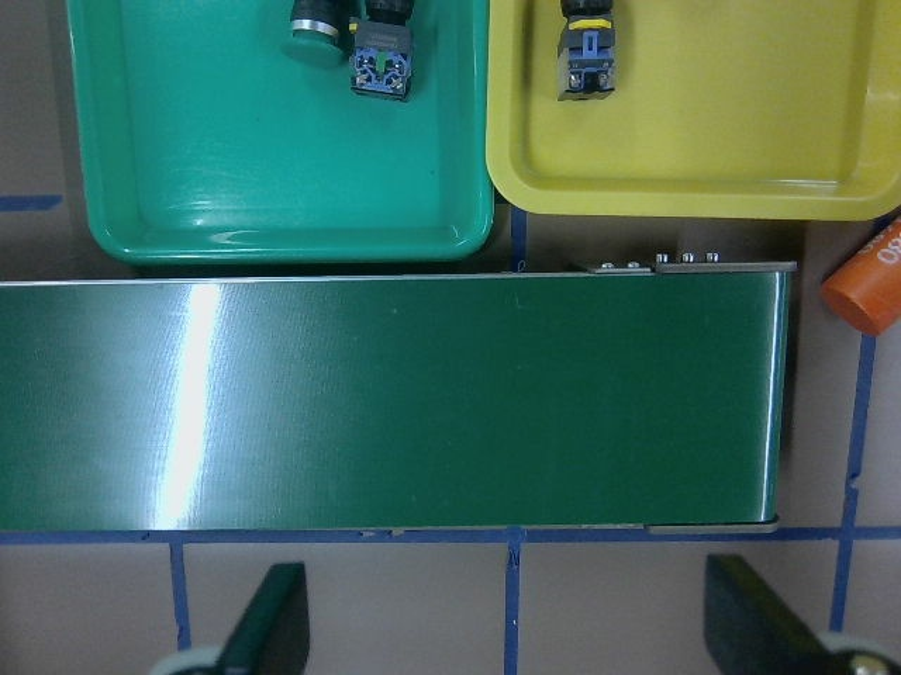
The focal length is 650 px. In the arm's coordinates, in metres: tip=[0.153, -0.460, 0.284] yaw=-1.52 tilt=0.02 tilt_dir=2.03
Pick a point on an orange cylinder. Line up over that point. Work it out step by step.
Orange cylinder: at (862, 291)
Spot straight below the gripper: (481, 392)
Error right in the picture ≈ 0.234 m
Error up in the picture ≈ 0.051 m
Picture right, in the arm's axes = (cos(yaw), sin(yaw)) = (cos(-1.52), sin(-1.52)) = (0.051, -0.999)
Picture up, in the arm's axes = (-sin(yaw), cos(yaw)) = (0.999, 0.051)
Move = error right · picture right + error up · picture up = 0.234 · (0.051, -0.999) + 0.051 · (0.999, 0.051) = (0.063, -0.231) m
Target = tip + move = (0.153, -0.460) + (0.063, -0.231) = (0.216, -0.691) m
Distance to move = √(0.063² + (-0.231)²) = 0.239 m
Lined up to begin with (within 0.02 m)? 0.239 ≥ 0.02, so no
